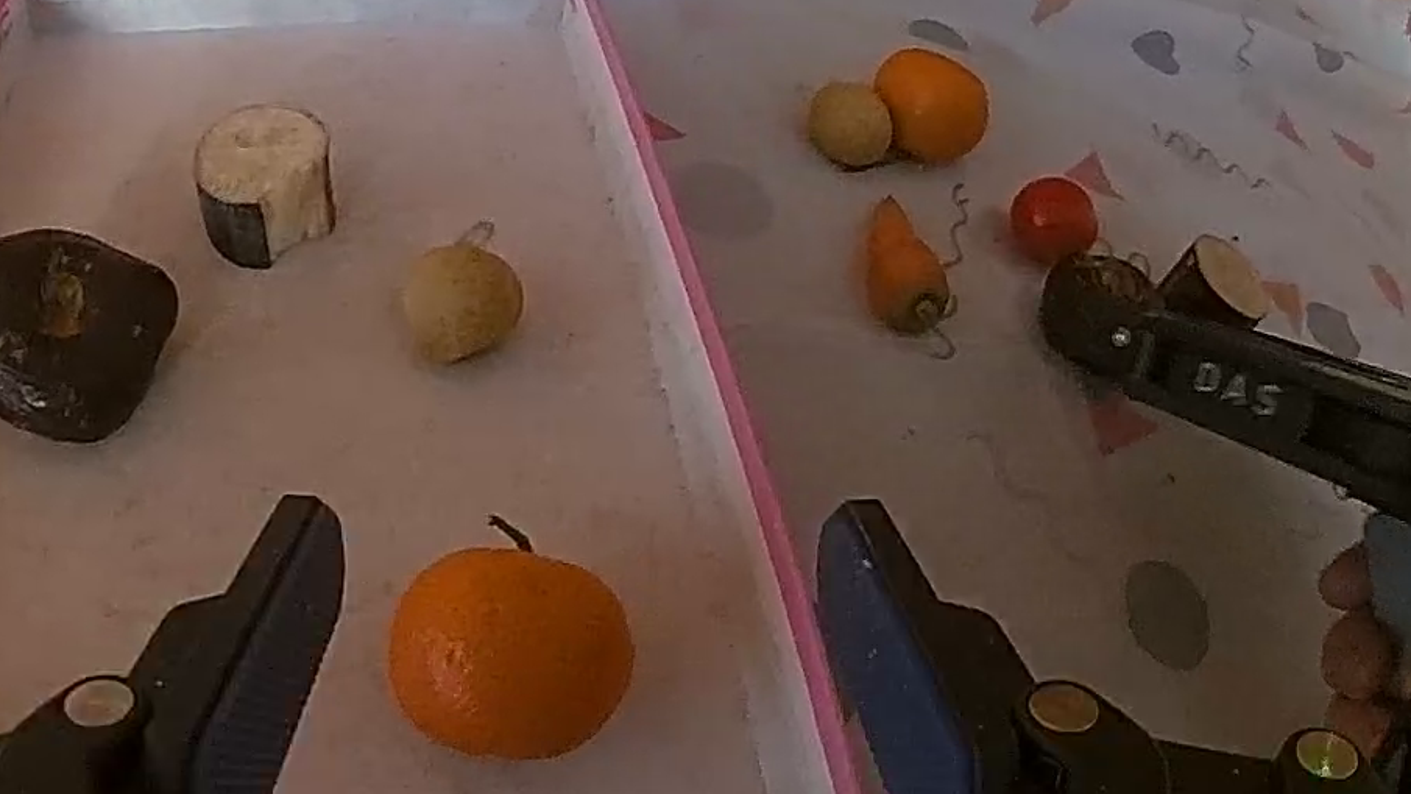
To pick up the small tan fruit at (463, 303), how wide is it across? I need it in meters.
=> About 0.026 m
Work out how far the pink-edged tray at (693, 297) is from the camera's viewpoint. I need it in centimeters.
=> About 19.8 cm
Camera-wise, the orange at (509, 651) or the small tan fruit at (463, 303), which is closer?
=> The orange
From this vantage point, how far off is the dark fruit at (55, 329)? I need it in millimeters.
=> About 170 mm
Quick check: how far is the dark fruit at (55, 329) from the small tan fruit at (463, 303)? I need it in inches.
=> About 3.4 in
